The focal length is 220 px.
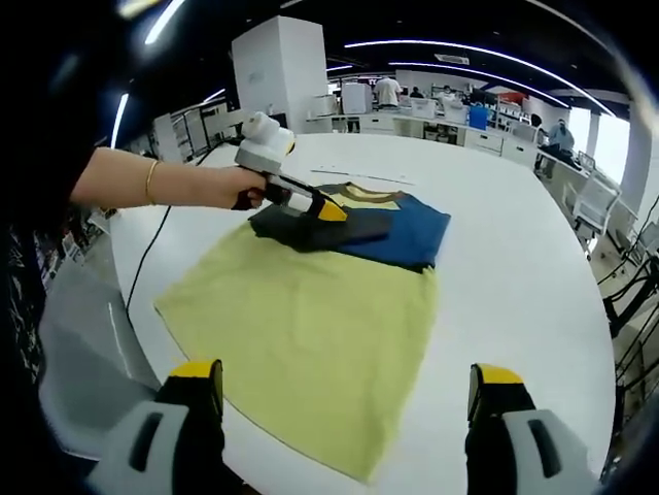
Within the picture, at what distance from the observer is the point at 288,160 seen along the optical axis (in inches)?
27.72

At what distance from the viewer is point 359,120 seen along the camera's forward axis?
6.617 ft

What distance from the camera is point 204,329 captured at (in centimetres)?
21.7

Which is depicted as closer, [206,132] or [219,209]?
[219,209]

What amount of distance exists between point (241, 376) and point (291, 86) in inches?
122.20

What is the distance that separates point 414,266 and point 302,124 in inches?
116.79

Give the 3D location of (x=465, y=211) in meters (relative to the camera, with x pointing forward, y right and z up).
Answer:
(0.361, 0.241, 0.099)

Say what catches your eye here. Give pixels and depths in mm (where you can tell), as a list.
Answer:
- collar (373, 193): 424 mm
- bracelet (151, 182)
- black cable (149, 255)

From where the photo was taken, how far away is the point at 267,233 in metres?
0.348

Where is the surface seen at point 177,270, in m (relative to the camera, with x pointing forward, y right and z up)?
(0.304, -0.289, -0.013)

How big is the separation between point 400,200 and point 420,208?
0.147 ft

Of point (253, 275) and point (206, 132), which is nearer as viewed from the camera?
point (253, 275)

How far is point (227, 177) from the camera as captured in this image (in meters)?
0.229

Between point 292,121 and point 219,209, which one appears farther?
point 292,121

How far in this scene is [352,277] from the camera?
261 millimetres

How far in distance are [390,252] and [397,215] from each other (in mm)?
100

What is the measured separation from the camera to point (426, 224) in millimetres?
325

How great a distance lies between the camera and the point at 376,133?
6.773ft
